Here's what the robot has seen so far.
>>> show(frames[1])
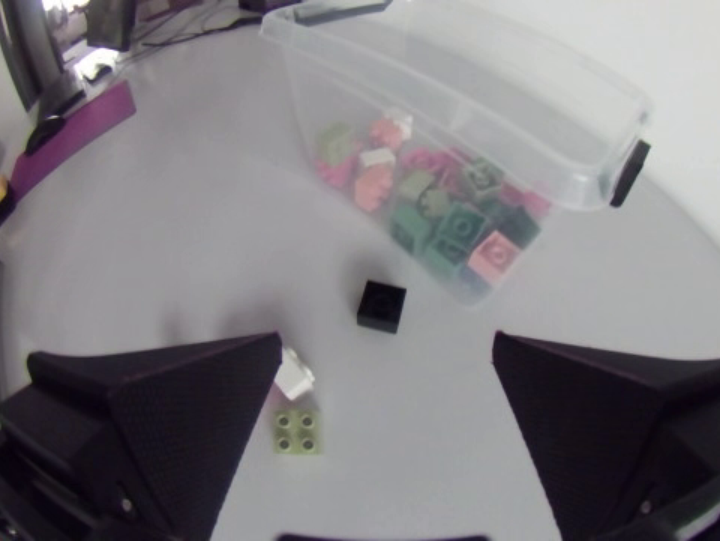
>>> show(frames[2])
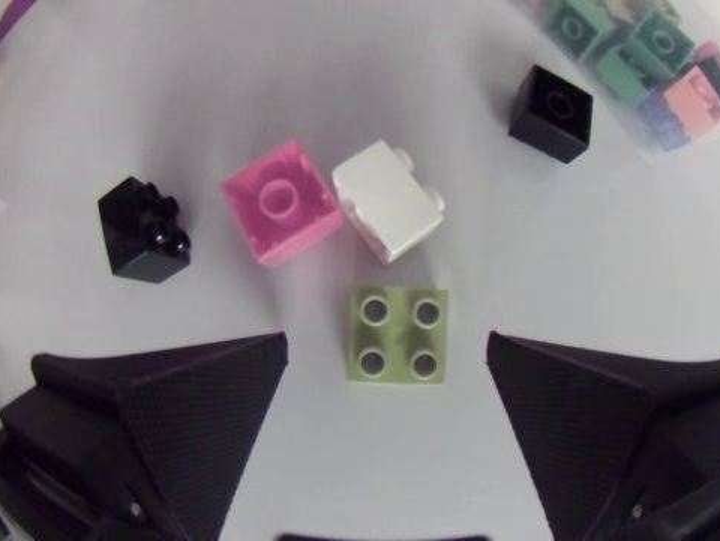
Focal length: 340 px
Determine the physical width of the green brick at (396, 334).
3 cm
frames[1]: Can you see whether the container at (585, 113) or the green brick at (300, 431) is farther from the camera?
The container
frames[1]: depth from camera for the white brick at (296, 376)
21 cm
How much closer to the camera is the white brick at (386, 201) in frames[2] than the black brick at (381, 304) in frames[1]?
16 cm
